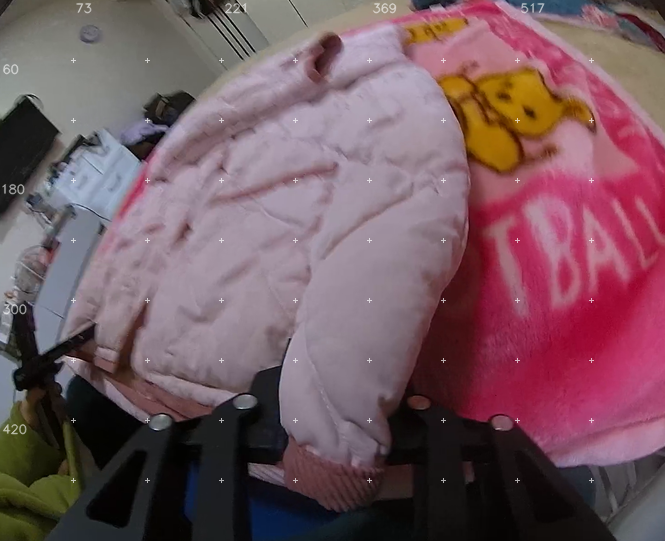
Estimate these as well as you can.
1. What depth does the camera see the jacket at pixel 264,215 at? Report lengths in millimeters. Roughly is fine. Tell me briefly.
Roughly 194 mm from the viewpoint.
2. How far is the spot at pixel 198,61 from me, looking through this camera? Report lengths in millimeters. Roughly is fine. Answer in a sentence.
The depth is 2434 mm.
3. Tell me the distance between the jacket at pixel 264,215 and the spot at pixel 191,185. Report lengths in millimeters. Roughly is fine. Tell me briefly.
Roughly 211 mm in a straight line.
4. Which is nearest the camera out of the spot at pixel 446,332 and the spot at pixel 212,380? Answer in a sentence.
The spot at pixel 446,332 is closer to the camera.
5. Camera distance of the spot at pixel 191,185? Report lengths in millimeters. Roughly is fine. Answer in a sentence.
It's 334 mm away.
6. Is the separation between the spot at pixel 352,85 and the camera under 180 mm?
no
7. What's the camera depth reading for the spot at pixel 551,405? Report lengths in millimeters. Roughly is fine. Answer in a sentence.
That's 76 mm.
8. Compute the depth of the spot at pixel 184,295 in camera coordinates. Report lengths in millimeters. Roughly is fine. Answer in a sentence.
That's 183 mm.
